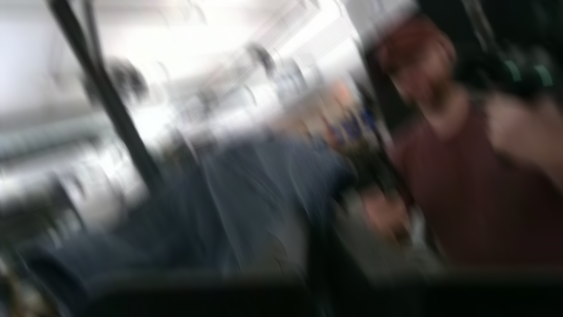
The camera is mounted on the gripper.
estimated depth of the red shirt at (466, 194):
754 millimetres
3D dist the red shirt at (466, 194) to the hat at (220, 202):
791 millimetres
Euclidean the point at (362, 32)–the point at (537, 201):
2521 millimetres
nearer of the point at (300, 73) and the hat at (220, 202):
The hat at (220, 202)
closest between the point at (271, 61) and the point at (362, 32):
The point at (362, 32)
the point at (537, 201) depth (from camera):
654 millimetres
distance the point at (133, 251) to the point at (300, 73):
6125 millimetres
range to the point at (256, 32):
4525 millimetres
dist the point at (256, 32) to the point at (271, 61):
990 millimetres
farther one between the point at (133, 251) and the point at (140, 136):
The point at (140, 136)
